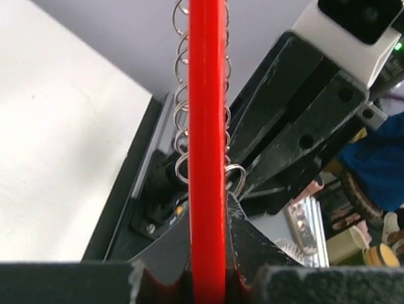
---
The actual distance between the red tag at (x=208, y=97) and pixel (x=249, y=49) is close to 74.2 cm.
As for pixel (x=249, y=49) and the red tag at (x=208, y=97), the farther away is pixel (x=249, y=49).
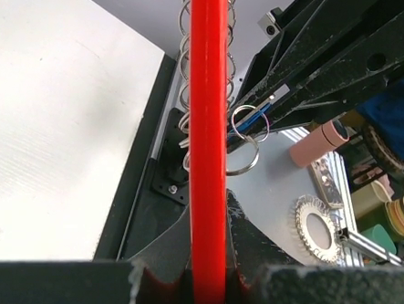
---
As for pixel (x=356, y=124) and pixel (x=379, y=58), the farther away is pixel (x=356, y=124).
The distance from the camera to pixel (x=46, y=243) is 43.0 cm.
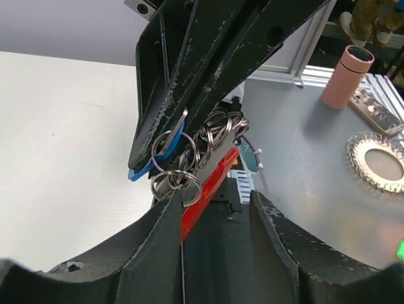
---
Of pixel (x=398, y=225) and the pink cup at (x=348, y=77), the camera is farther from the pink cup at (x=348, y=77).
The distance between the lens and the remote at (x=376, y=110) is 83.0 cm.
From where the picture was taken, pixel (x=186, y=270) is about 50.4 cm away.
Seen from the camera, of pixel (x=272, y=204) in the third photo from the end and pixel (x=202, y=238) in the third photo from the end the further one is pixel (x=272, y=204) in the third photo from the end.
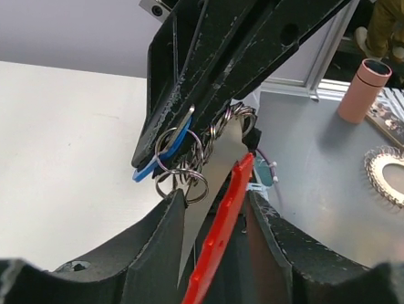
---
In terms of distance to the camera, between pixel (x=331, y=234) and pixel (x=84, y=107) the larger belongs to pixel (x=84, y=107).
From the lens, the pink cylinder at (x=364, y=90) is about 75.4 cm away.
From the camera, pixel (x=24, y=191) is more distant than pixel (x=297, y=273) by 48.1 cm.
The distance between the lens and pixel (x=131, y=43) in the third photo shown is 79.3 cm.
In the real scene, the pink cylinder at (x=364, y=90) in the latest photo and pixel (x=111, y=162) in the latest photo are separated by 54.2 cm, point to point.
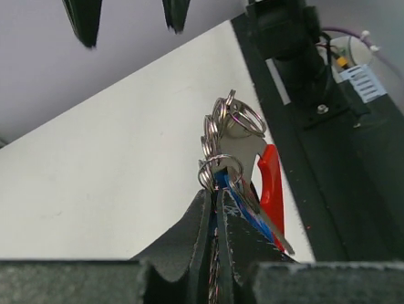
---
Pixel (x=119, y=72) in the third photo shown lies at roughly 76.7 cm from the camera.
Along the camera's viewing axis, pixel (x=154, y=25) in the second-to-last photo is 75.2 cm out.
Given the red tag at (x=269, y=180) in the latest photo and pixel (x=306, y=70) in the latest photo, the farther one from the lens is pixel (x=306, y=70) in the latest photo.
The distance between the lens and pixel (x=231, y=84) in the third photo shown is 15.9 cm.
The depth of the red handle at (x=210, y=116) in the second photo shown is 7.8 cm.
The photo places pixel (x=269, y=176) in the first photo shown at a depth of 19.1 cm.
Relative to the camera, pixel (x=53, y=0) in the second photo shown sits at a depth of 64.6 cm.
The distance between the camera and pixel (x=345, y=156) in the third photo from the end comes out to 72.7 cm.
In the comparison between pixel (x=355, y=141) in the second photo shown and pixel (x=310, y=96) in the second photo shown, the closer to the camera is pixel (x=310, y=96) in the second photo shown.
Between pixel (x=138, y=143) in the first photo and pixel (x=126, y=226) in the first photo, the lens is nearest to pixel (x=126, y=226) in the first photo.
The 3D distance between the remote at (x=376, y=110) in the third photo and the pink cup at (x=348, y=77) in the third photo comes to 13.3 cm.
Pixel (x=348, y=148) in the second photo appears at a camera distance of 201.9 cm.
